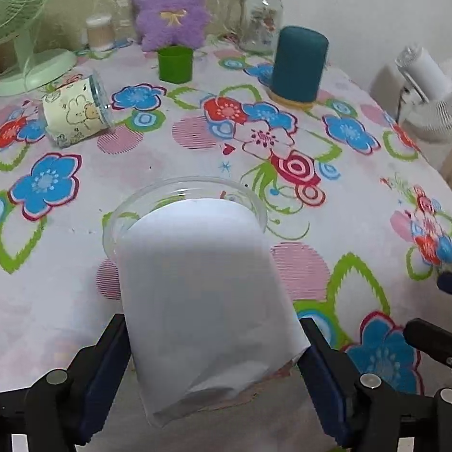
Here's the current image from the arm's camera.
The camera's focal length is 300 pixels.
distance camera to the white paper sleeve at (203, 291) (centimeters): 9.8
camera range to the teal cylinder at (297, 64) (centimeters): 30.5
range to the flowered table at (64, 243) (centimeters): 22.6
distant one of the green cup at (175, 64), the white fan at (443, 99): white fan
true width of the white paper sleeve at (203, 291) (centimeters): 6.1
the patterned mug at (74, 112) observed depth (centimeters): 25.6
